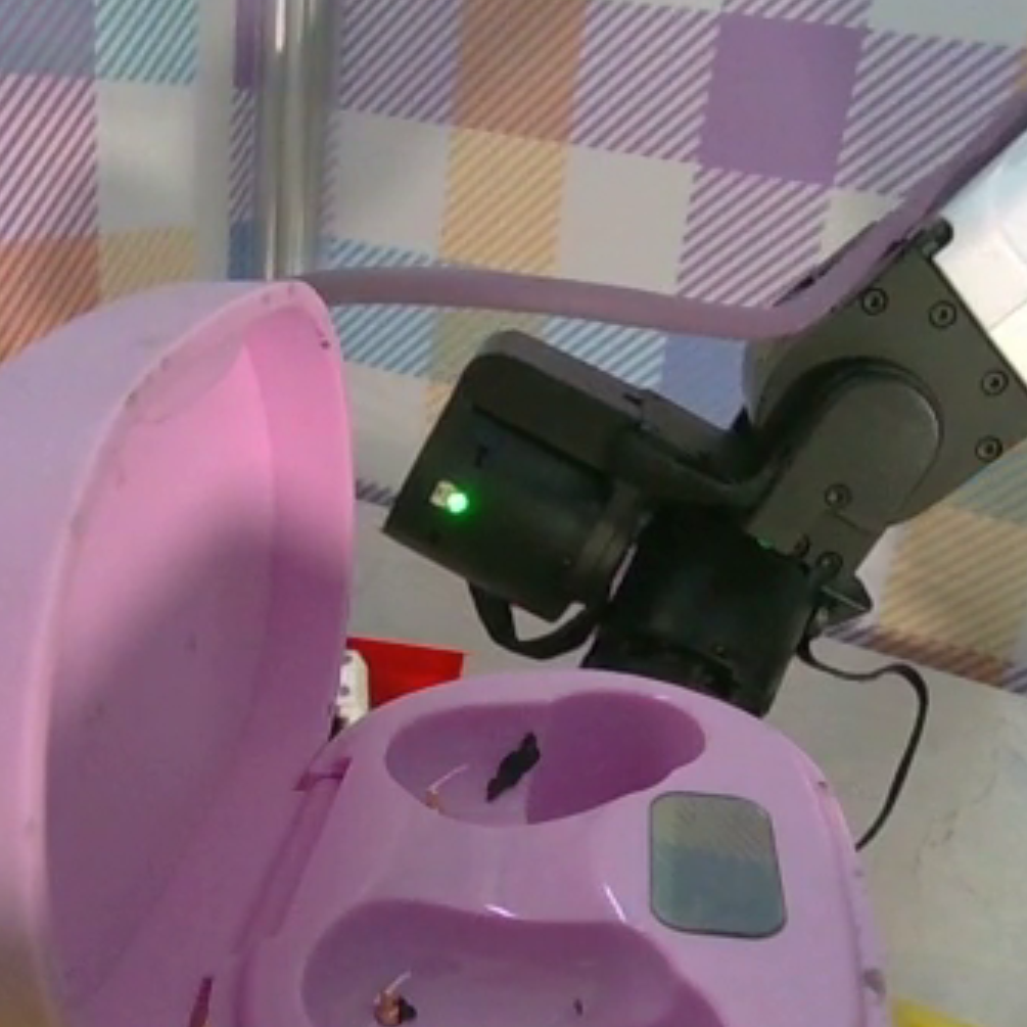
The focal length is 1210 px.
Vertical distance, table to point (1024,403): 23 centimetres.
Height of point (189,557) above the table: 25 centimetres.
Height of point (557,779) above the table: 24 centimetres.
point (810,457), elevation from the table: 21 centimetres.
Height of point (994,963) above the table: 0 centimetres.
